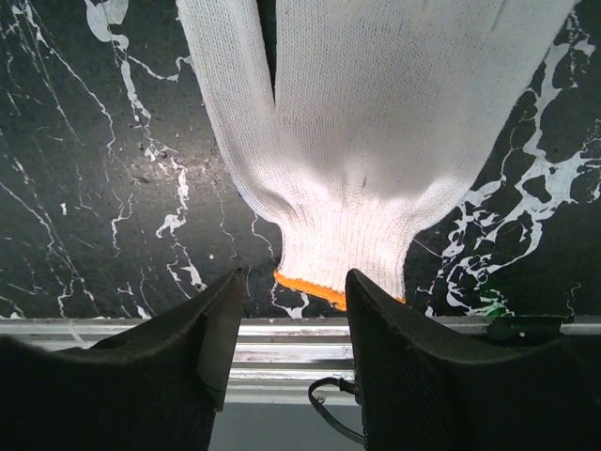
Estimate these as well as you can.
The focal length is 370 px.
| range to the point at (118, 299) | 24.6 cm. |
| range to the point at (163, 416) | 6.4 cm. |
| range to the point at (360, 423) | 30.2 cm. |
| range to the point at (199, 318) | 9.3 cm. |
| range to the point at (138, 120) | 17.4 cm. |
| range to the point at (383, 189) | 17.8 cm. |
